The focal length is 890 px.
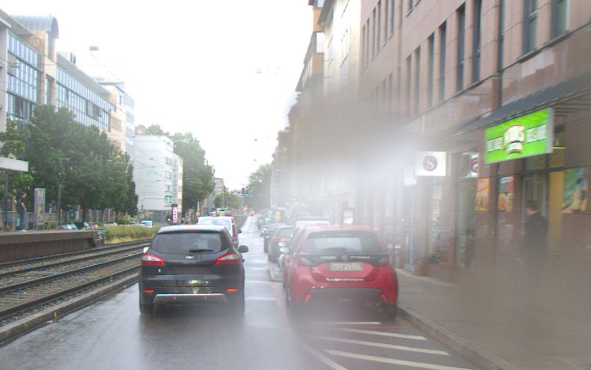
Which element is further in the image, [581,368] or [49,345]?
[49,345]

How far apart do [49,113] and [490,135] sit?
214 ft

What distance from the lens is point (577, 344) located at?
1025cm

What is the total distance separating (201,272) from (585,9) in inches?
272

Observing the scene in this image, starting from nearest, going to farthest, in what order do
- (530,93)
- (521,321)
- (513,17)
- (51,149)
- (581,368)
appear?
1. (581,368)
2. (521,321)
3. (530,93)
4. (513,17)
5. (51,149)

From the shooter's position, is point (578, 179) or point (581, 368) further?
point (578, 179)

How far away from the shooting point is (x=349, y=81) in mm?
45572

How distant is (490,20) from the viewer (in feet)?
61.7

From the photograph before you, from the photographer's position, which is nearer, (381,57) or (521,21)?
(521,21)

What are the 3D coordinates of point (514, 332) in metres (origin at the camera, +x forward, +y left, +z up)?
(11.54, -2.84, -1.83)

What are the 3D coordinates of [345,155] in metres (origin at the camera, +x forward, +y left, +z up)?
(48.57, -2.74, 1.55)

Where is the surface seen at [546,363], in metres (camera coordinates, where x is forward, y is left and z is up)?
(9.01, -2.54, -1.72)

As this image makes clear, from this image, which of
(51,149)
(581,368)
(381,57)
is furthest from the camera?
(51,149)

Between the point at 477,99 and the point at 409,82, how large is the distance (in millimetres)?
9693

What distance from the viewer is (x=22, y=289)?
21.5m

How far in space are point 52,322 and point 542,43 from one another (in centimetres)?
919

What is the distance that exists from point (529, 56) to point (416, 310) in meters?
5.12

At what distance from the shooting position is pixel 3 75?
73.5m

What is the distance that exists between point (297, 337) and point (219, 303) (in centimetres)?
213

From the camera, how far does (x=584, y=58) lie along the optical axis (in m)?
13.3

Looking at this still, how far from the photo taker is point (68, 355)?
10.5m

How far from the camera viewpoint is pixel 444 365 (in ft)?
32.5

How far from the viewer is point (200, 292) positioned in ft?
45.5
